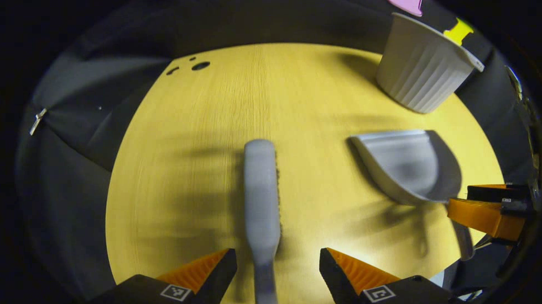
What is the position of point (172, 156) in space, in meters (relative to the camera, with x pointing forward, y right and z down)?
(0.248, -0.154, 0.003)

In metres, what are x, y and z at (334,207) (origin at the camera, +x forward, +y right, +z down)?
(0.204, 0.081, 0.079)

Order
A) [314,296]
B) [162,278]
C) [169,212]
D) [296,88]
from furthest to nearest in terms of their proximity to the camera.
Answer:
1. [296,88]
2. [169,212]
3. [314,296]
4. [162,278]

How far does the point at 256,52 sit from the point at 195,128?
0.31m

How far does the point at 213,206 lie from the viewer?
209mm

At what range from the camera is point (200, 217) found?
202mm

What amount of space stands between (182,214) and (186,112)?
0.20 meters

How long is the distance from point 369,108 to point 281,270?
0.34m

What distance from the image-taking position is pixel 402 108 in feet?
1.00

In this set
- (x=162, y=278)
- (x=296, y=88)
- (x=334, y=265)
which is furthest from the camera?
(x=296, y=88)

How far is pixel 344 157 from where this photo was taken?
9.47 inches

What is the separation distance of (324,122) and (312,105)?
0.05 m

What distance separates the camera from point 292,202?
210mm

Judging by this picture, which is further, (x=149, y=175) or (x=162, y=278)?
(x=149, y=175)

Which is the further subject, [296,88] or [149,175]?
[296,88]

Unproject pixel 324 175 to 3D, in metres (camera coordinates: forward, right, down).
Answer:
(0.227, 0.072, 0.035)

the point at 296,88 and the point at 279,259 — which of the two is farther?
the point at 296,88

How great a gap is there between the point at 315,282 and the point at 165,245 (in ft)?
0.68

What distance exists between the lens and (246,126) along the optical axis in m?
0.27

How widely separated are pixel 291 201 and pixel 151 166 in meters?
0.23

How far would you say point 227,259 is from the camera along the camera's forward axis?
11.5 centimetres

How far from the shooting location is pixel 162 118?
0.29 m

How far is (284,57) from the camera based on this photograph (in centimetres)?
39.2
